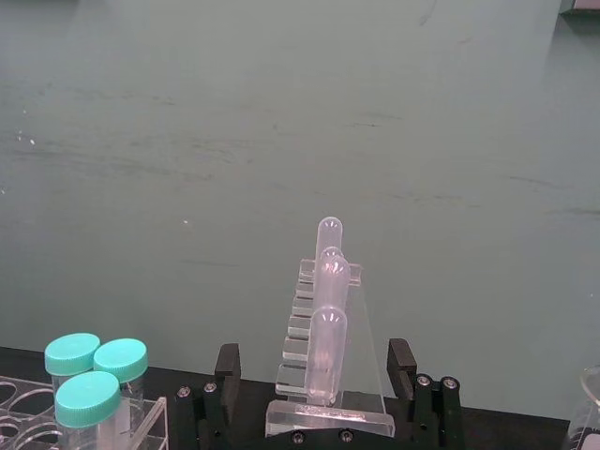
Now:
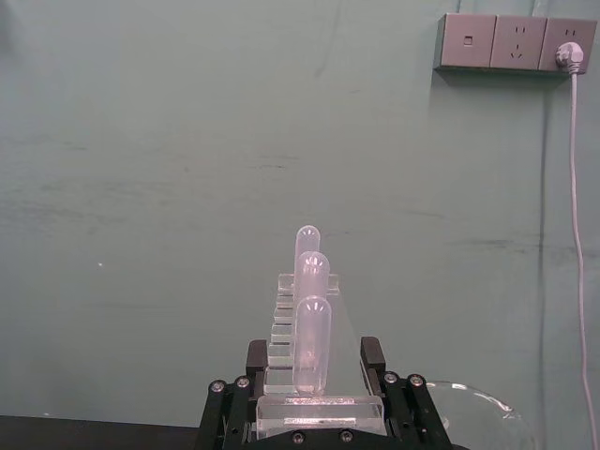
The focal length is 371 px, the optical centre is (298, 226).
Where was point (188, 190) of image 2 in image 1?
[277, 149]
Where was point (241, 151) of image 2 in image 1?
[334, 108]
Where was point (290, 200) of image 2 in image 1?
[383, 162]
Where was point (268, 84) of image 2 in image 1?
[368, 35]
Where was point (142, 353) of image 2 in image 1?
[222, 309]
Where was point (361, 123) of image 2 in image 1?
[467, 79]
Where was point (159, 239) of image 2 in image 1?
[245, 198]
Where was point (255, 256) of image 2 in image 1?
[341, 219]
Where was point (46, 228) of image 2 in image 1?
[134, 184]
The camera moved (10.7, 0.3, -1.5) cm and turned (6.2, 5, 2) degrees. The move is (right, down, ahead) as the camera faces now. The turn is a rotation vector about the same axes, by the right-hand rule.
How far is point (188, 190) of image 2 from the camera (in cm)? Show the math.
In image 1: (277, 149)
Lens distortion: small
With the camera's turn undone = (277, 149) rotated by (-6.2, -5, -2) degrees = (243, 191)
Disparity in x = 243 − 188 = 55 px
Pixels from centre = 243 − 298 = -55 px
Depth = (focal length × move right − pixels from centre × move ahead) ÷ disparity = (371 × 10.7 − (-55) × (-1.5)) ÷ 55 = (3969.7 − 82.5) ÷ 55 = 3887.2 ÷ 55 = 70.7 cm
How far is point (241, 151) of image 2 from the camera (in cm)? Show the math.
In image 1: (334, 108)
Lens distortion: small
With the camera's turn undone = (334, 108) rotated by (-6.2, -5, -2) degrees = (298, 151)
Disparity in x = 298 − 241 = 57 px
Pixels from centre = 298 − 298 = 0 px
Depth = (focal length × move right − pixels from centre × move ahead) ÷ disparity = (371 × 10.7 − 0 × (-1.5)) ÷ 57 = (3969.7 − 0) ÷ 57 = 3969.7 ÷ 57 = 69.6 cm
